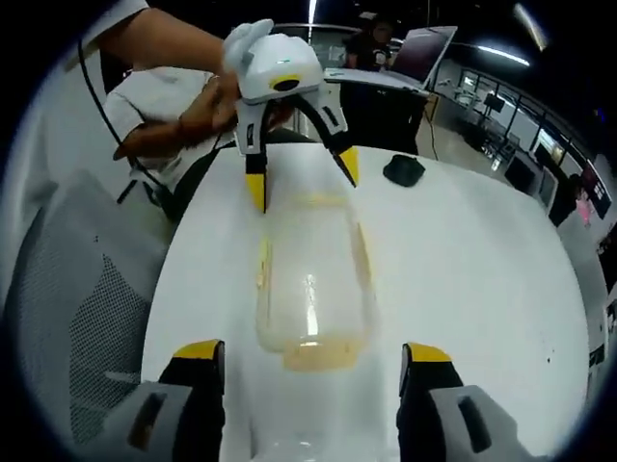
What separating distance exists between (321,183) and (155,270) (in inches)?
10.31

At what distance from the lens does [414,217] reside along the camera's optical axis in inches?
10.40

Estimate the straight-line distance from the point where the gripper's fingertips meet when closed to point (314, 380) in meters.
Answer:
0.063

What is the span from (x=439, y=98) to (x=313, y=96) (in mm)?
3771

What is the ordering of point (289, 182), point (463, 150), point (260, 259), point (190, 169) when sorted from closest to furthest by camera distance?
point (260, 259), point (289, 182), point (190, 169), point (463, 150)

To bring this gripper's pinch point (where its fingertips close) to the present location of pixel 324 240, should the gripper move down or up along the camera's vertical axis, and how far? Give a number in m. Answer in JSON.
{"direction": "up", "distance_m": 0.060}

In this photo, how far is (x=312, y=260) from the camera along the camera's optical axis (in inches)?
8.48

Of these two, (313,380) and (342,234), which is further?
(342,234)

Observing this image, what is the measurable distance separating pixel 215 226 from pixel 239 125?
12.7 cm

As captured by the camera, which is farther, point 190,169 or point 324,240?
point 190,169

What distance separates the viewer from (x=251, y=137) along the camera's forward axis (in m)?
0.190

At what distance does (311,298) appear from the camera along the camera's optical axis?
190 millimetres

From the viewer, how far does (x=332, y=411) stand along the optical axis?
12.7cm

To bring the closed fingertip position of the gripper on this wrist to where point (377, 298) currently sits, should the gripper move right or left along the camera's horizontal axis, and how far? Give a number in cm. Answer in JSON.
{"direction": "right", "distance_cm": 5.7}

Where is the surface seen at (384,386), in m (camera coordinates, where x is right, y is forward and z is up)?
(0.067, 0.139, -0.127)

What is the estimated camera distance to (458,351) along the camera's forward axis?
152 mm

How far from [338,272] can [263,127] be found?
17.6cm

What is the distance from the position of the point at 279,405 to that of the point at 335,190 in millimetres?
274

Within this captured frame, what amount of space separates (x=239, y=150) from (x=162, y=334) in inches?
8.38

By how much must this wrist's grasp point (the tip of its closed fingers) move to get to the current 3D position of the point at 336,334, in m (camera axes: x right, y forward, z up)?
(0.014, 0.041, -0.026)

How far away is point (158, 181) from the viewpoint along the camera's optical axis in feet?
1.733

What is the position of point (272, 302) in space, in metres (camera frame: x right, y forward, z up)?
(-0.035, 0.185, -0.056)

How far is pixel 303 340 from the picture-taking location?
165 mm

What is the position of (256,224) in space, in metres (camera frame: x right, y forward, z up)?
(-0.064, 0.242, 0.024)

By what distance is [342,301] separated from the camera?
189mm

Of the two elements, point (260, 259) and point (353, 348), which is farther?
point (260, 259)

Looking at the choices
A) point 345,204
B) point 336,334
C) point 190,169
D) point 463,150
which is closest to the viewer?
point 336,334
